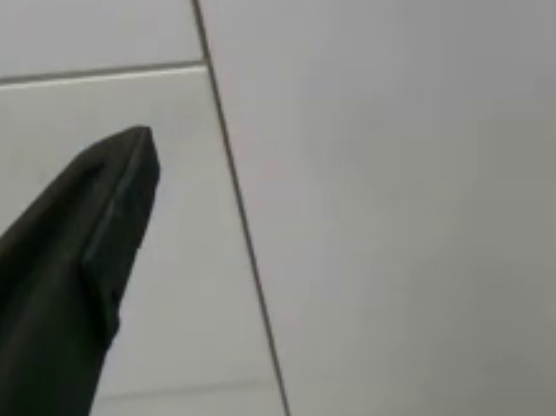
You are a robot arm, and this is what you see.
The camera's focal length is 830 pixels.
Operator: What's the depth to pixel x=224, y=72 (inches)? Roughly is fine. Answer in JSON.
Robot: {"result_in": 14}
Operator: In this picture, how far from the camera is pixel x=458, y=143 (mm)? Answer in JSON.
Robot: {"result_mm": 368}
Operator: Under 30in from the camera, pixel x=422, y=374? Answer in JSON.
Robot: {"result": true}
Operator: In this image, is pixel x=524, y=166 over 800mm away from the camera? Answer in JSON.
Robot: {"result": false}
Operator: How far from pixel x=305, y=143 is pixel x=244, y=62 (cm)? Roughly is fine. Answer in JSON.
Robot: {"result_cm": 5}
